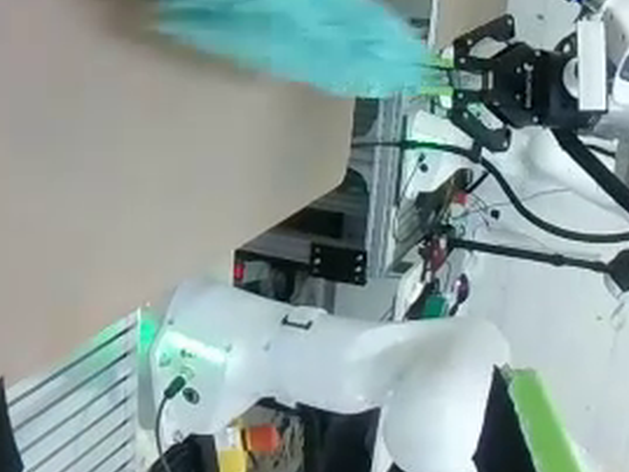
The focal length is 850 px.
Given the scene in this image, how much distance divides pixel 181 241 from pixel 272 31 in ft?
0.627

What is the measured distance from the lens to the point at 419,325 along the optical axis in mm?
972

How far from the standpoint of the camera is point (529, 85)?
0.774m

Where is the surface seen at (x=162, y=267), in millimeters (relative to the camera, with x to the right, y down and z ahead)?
(-120, 26, 667)

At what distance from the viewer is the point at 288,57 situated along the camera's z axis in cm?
63.1

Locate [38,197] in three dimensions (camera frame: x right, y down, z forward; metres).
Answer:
(-0.169, -0.022, 0.501)

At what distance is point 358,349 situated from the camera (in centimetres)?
93.5

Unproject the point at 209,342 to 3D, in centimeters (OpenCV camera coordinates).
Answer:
(-11.8, 12.2, 95.4)

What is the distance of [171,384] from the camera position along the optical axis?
956mm

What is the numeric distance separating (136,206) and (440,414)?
418 millimetres

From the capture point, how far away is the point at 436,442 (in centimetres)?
86.4

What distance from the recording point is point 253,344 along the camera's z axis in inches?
37.35

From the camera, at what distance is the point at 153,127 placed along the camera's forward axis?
61.0 centimetres

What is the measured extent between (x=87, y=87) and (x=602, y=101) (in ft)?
1.583

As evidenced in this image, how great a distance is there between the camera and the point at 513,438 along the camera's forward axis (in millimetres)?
130
